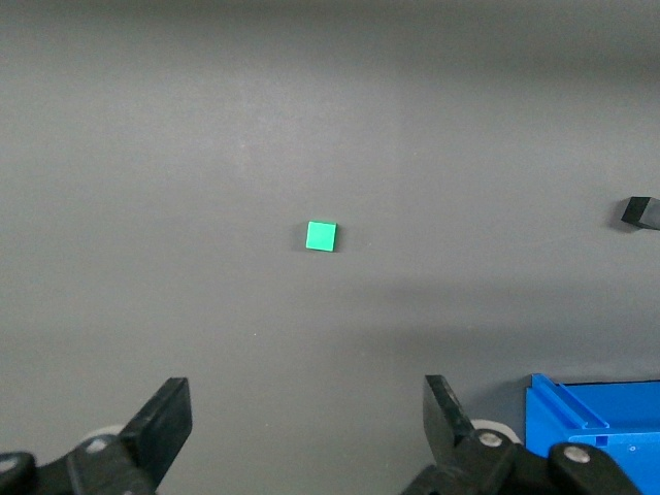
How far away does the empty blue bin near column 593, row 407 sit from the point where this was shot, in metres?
about 0.511 m
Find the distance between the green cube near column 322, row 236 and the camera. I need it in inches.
about 20.8 in
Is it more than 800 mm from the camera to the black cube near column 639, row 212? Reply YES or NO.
NO
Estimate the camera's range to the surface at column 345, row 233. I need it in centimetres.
about 55.6 cm
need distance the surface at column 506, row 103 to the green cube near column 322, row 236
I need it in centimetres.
about 30.1 cm
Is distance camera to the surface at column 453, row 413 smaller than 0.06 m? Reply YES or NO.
NO
